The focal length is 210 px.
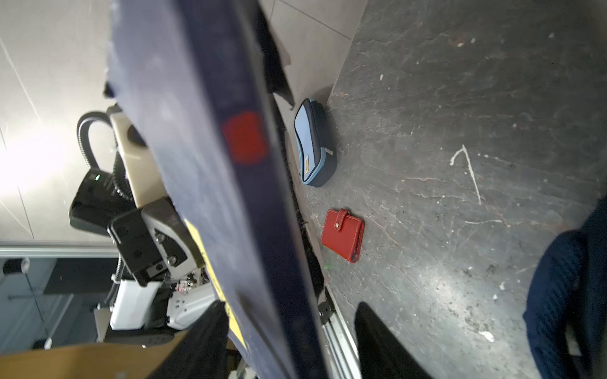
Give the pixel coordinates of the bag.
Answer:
(571,295)

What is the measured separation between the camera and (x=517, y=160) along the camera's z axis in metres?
0.213

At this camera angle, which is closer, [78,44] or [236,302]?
[236,302]

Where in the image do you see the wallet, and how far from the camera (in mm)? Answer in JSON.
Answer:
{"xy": [343, 234], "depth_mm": 416}

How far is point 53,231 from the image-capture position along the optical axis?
0.584 metres

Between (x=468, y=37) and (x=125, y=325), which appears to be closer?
(x=468, y=37)

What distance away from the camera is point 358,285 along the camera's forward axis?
0.383 metres

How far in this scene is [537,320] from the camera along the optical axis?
17.2cm

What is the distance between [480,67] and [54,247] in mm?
1012

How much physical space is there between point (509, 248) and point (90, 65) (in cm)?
72.6

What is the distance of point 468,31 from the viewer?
0.875ft

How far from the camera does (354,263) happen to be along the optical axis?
1.312ft

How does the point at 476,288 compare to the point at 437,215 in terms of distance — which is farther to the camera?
the point at 437,215

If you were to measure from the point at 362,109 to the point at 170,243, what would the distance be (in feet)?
1.315

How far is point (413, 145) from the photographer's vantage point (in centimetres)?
31.7

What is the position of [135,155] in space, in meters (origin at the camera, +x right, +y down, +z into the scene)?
(-0.124, -0.025, 0.169)

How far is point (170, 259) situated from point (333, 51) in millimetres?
588

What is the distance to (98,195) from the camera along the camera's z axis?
225mm

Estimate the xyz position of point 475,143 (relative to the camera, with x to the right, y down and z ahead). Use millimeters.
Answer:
(214, -50, 246)
